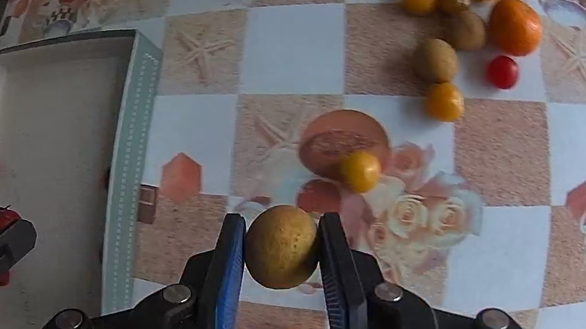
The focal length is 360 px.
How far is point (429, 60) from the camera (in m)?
0.184
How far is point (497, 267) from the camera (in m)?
0.170
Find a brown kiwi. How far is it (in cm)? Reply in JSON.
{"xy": [282, 246], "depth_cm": 10.2}
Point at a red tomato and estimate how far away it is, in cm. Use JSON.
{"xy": [502, 71], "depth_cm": 17.8}
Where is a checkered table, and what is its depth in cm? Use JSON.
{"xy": [288, 51], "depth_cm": 22.6}
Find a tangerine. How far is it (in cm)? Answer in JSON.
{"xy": [515, 25], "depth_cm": 16.7}
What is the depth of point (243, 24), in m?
0.238
